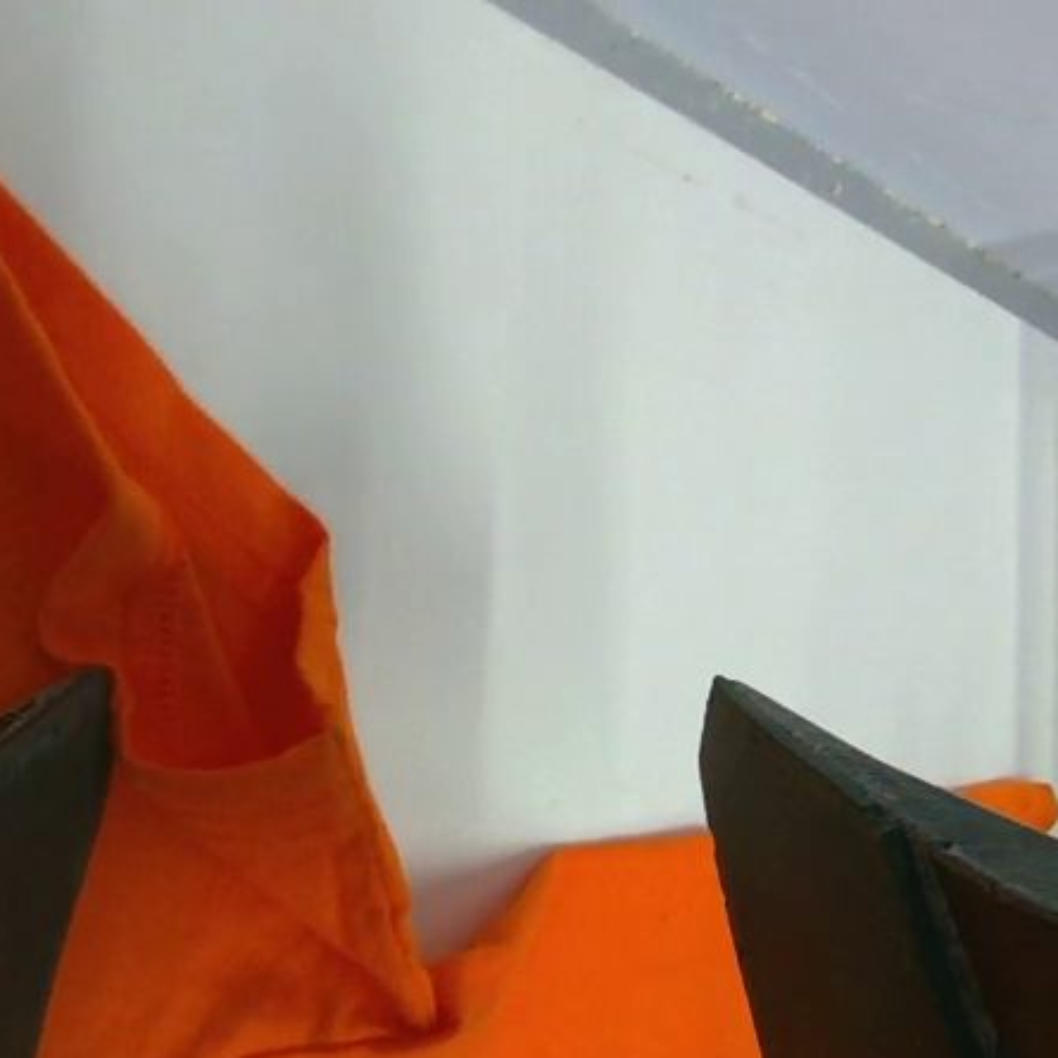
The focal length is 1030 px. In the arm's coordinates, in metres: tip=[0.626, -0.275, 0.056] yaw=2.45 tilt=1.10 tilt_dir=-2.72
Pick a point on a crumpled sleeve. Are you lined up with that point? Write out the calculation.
Crumpled sleeve: at (193, 643)
Going straight down, the gripper lands at: (301, 689)
Offset right in the image: about -0.018 m
Offset up in the image: about 0.007 m
Image right, in the arm's axes = (cos(yaw), sin(yaw)) = (cos(2.45), sin(2.45)) = (-0.770, 0.638)
Image up, in the arm's axes = (-sin(yaw), cos(yaw)) = (-0.638, -0.770)
Move = offset right * image right + offset up * image up = -0.018 * (-0.770, 0.638) + 0.007 * (-0.638, -0.770) = (0.009, -0.017) m
Goal = tip + move = (0.626, -0.275) + (0.009, -0.017) = (0.635, -0.292) m
Distance to move = sqrt(0.009^2 + (-0.017)^2) = 0.019 m
Lined up (within 0.02 m)? 0.019 < 0.02, so yes
